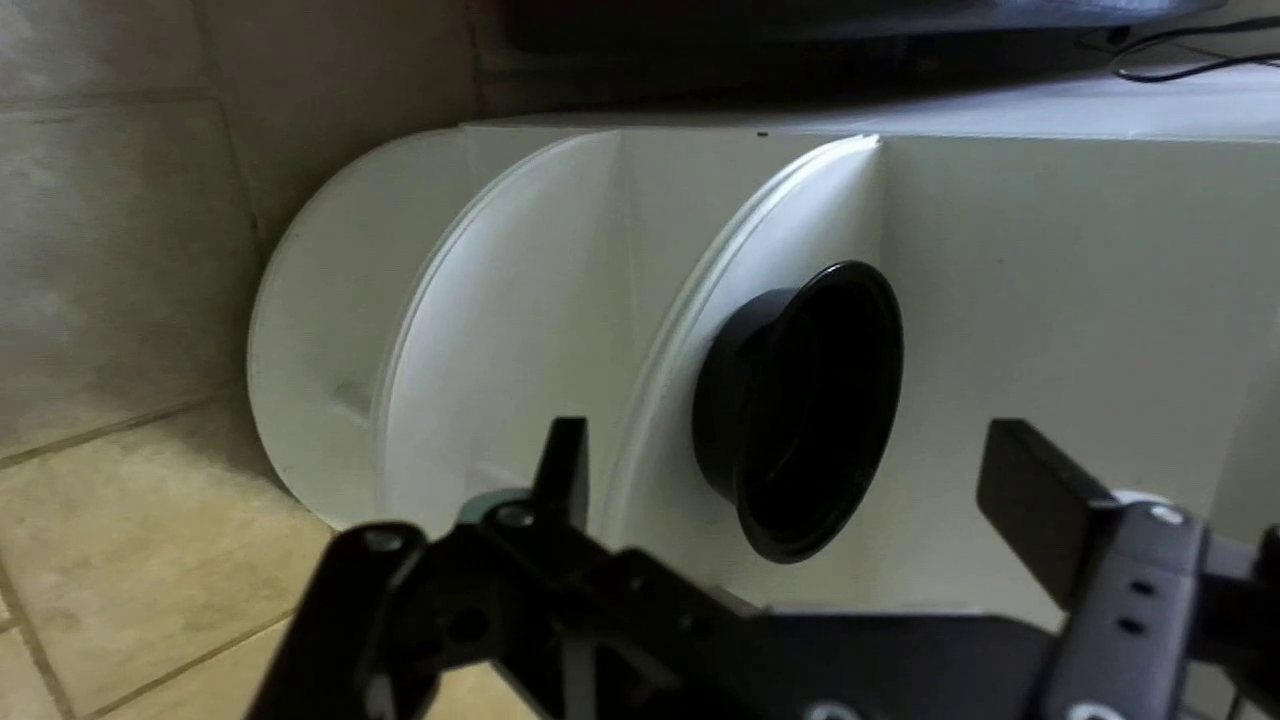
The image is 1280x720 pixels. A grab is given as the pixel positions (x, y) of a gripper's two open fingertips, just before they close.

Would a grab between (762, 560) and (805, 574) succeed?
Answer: No

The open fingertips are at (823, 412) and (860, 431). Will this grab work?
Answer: Yes

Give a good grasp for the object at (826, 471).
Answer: [[705, 575], [758, 467]]

